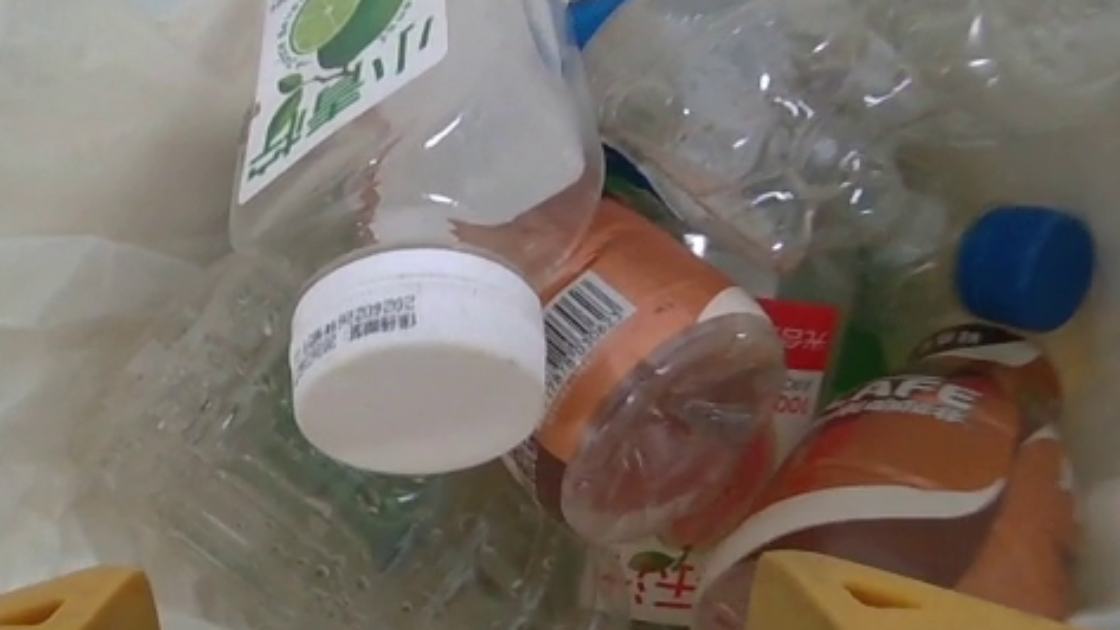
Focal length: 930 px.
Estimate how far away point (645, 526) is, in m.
0.190
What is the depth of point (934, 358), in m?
0.240
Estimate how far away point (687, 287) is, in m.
0.168
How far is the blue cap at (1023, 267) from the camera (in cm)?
24.4
